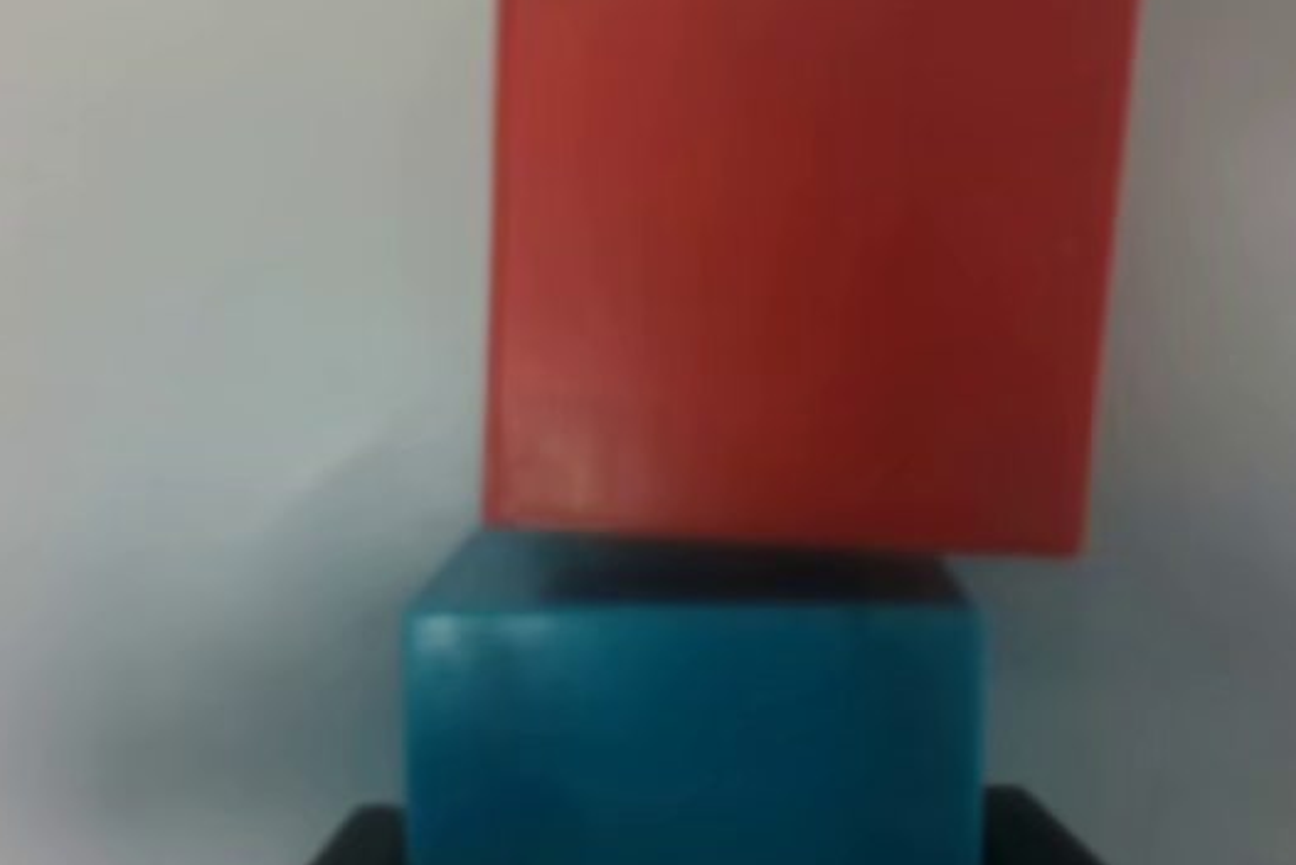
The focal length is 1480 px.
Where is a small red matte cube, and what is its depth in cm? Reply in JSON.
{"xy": [804, 225], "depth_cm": 10.0}
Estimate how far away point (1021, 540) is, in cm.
10.1
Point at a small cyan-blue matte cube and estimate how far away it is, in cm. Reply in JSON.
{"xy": [693, 765], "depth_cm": 10.5}
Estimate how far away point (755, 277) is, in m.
0.10
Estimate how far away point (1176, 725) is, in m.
0.14
